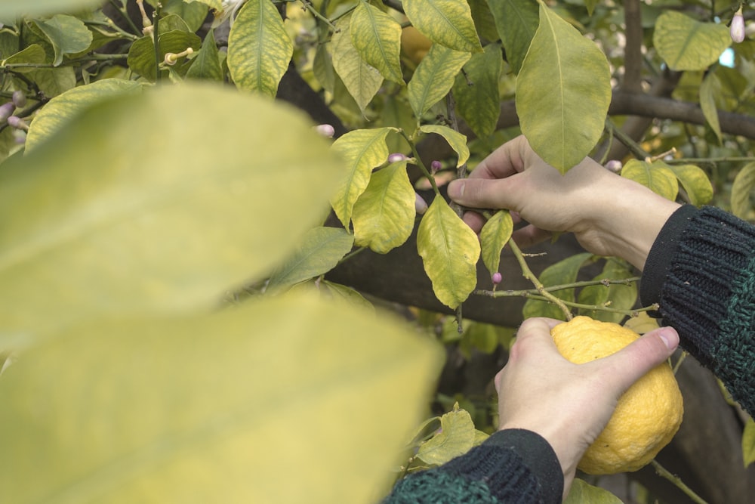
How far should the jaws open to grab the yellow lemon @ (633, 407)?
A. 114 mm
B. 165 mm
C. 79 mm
C.
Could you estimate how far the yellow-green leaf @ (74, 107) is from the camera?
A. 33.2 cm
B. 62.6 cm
B.
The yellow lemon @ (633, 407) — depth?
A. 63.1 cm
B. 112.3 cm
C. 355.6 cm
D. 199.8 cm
A.
